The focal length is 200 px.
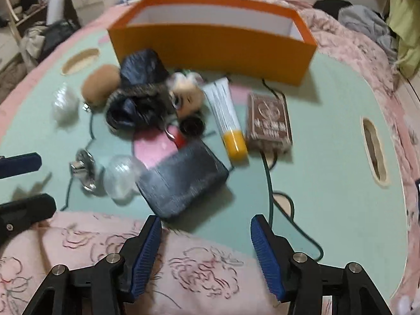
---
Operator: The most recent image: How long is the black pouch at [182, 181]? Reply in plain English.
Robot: The true length of the black pouch at [182, 181], not its pixel size, is 5.7 cm.
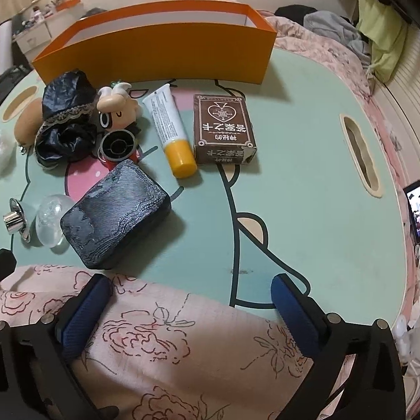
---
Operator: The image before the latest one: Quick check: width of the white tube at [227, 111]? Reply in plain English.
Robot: The physical width of the white tube at [227, 111] comes out to 1.8 cm.
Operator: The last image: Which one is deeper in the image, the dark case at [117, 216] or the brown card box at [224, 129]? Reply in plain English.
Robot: Between the brown card box at [224, 129] and the dark case at [117, 216], the one lying at greater depth is the brown card box.
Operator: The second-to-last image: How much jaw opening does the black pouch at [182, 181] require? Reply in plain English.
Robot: For the black pouch at [182, 181], the width is 3.8 cm.
